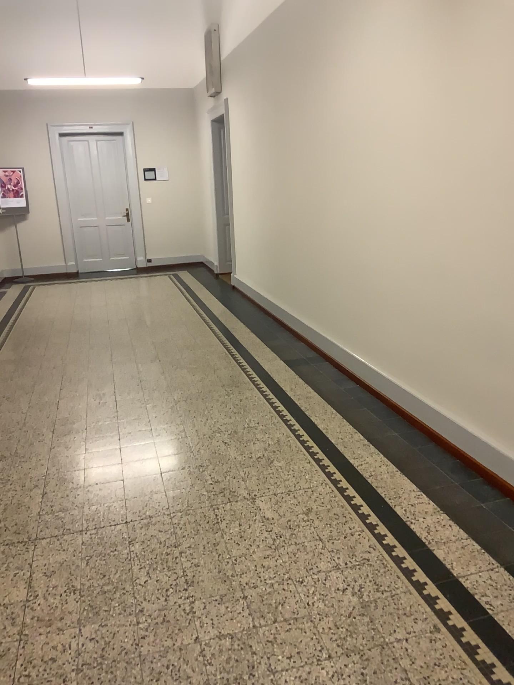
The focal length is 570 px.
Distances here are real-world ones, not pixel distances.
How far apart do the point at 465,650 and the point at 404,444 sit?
1457 mm

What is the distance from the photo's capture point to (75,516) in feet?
8.81

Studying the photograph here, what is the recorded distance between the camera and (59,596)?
2.18 m

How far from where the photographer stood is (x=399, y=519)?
2551 mm

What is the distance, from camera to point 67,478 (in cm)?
303

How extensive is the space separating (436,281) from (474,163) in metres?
0.69

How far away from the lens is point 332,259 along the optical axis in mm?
4586

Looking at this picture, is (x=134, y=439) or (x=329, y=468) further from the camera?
(x=134, y=439)

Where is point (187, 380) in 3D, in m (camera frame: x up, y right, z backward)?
(-0.35, -0.54, -4.47)

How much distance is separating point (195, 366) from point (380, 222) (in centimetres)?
196

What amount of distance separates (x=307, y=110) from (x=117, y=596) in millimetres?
4034

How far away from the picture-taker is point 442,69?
2.90m

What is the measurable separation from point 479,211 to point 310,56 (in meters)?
2.56

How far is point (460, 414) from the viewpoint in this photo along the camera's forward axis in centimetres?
310

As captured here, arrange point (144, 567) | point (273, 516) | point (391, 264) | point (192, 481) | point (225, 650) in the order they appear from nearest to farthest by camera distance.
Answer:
point (225, 650)
point (144, 567)
point (273, 516)
point (192, 481)
point (391, 264)

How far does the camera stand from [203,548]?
242 cm

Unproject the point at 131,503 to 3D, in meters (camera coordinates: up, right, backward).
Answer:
(-0.82, -0.61, -2.79)

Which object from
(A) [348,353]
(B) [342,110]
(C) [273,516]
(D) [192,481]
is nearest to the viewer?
(C) [273,516]

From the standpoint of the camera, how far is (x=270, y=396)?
4.07 metres

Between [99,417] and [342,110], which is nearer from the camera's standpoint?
[99,417]

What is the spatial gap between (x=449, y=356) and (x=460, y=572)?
1270 millimetres

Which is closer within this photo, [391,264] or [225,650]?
[225,650]

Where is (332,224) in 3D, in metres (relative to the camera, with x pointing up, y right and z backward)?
(0.88, 0.60, -4.52)
